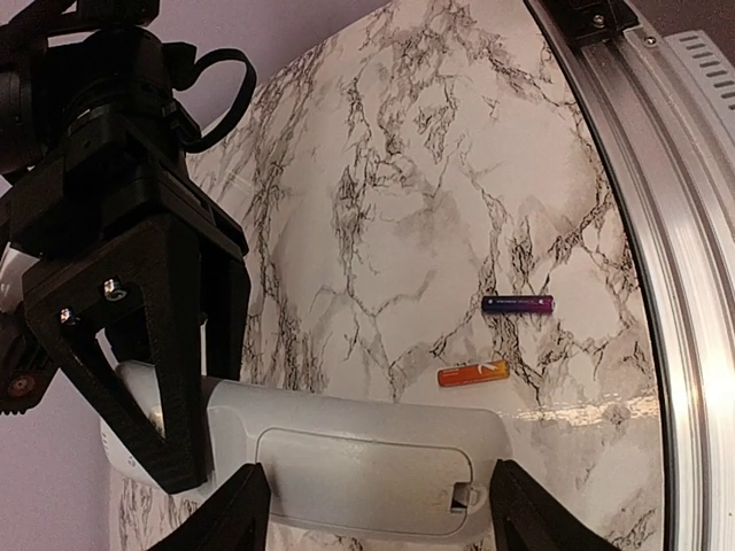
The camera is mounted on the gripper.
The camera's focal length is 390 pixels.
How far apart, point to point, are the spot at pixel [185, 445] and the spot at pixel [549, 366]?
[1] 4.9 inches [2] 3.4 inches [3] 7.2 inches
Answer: 3
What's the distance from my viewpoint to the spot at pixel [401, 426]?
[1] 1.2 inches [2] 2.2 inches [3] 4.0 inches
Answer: 3
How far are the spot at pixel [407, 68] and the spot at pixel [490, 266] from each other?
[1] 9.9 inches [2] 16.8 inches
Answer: 1
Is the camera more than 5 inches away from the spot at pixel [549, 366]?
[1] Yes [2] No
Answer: 1
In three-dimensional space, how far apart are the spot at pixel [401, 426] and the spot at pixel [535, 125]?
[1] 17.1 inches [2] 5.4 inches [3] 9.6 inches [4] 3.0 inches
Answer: 3
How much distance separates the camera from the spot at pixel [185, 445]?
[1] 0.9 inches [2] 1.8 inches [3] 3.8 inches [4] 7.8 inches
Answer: 3
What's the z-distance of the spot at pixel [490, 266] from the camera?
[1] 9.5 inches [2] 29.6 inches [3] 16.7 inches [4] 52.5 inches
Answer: 1
